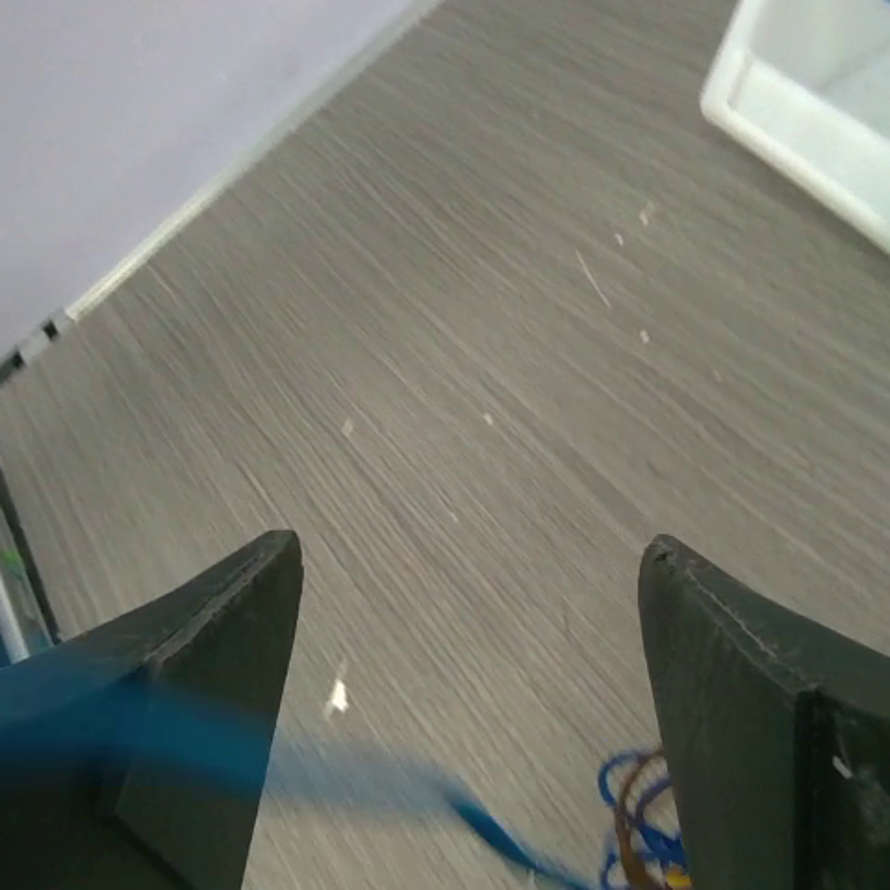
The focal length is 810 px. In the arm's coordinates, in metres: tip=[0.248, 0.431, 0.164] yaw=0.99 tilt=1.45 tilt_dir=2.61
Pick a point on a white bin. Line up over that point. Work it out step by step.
White bin: pixel (846, 54)
Spot straight below the gripper: (628, 730)
Offset right in the image ≈ 0.129 m
Offset up in the image ≈ 0.266 m
Image right, in the arm's axes = (cos(yaw), sin(yaw)) = (cos(0.99), sin(0.99)) = (0.549, 0.836)
Image up, in the arm's axes = (-sin(yaw), cos(yaw)) = (-0.836, 0.549)
Move = offset right * image right + offset up * image up = 0.129 * (0.549, 0.836) + 0.266 * (-0.836, 0.549) = (-0.152, 0.254) m
Target = tip + move = (0.248, 0.431) + (-0.152, 0.254) = (0.096, 0.685) m
Distance to move = sqrt((-0.152)^2 + 0.254^2) = 0.296 m
Lined up to begin with (within 0.02 m)? 0.296 >= 0.02, so no
